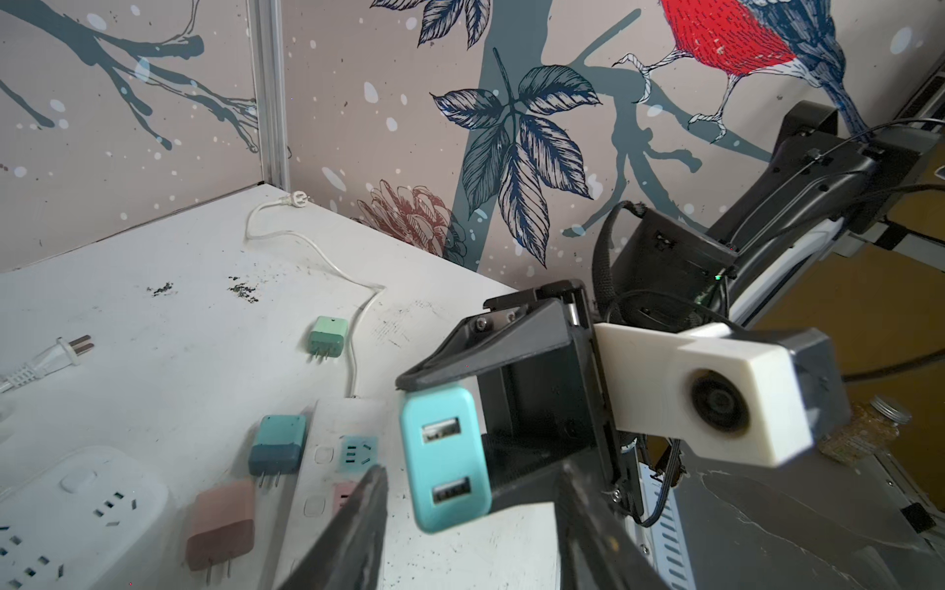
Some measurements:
Q1. A rangefinder aimed at the green plug accidentally measured the blue socket block at (448,474) instead. Is the resulting reading for the green plug too low or too high? Answer in JSON.
A1. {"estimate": "too low"}

Q2. Does the blue socket block at (448,474) fall short of being as far from the camera as the green plug? Answer in JSON.
A2. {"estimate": "yes"}

